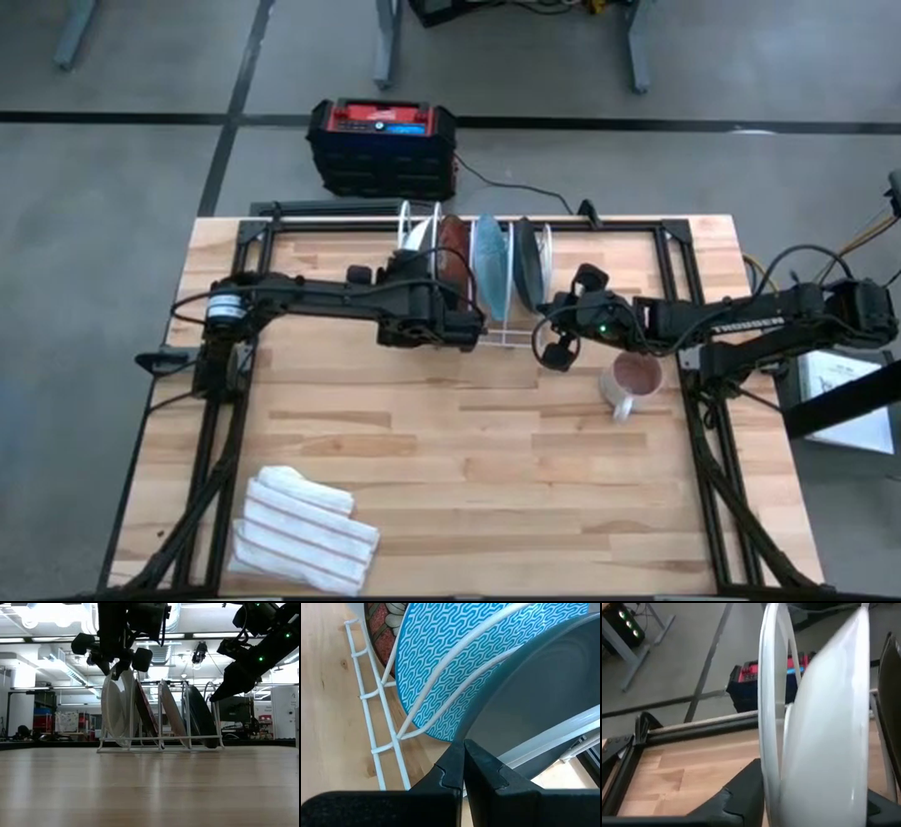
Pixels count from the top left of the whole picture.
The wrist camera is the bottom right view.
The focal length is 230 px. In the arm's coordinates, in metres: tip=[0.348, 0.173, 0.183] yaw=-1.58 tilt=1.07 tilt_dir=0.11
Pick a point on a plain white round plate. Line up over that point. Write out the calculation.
Plain white round plate: at (829, 739)
Going straight down, the gripper lands at: (788, 768)
Offset right in the picture: about 0.017 m
Offset up in the picture: about -0.013 m (measured parallel to the ground, though from here the point appears above the landing spot)
Picture right, in the arm's axes = (cos(yaw), sin(yaw)) = (cos(-1.58), sin(-1.58)) = (-0.009, -1.000)
Picture up, in the arm's axes = (-sin(yaw), cos(yaw)) = (1.000, -0.009)
Move = offset right * picture right + offset up * picture up = 0.017 * (-0.009, -1.000) + (-0.013) * (1.000, -0.009) = (-0.013, -0.017) m
New position = tip + move = (0.348, 0.173) + (-0.013, -0.017) = (0.335, 0.156) m
Length of the move = sqrt((-0.013)^2 + (-0.017)^2) = 0.021 m
Lined up before moving (within 0.02 m)? 0.021 >= 0.02, so no
